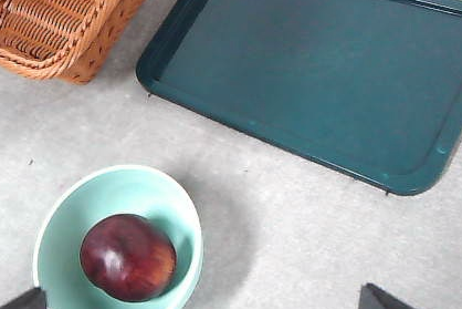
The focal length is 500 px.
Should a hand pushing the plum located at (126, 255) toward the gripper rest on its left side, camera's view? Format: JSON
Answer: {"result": "yes"}
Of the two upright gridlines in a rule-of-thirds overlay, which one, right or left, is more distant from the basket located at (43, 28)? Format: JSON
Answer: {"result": "right"}
